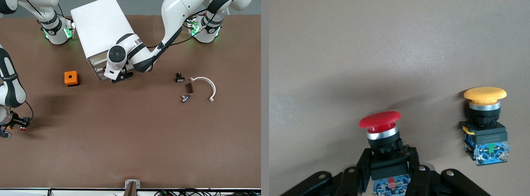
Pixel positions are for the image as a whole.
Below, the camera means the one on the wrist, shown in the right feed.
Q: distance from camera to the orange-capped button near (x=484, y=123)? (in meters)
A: 0.155m
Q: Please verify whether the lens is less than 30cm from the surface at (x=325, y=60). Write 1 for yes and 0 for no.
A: 1
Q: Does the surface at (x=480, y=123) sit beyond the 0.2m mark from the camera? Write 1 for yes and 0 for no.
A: 0
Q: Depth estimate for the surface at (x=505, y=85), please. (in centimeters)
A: 17.9cm
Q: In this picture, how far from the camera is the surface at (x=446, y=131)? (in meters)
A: 0.185m
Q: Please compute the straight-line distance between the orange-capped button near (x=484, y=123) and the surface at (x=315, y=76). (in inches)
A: 7.2in
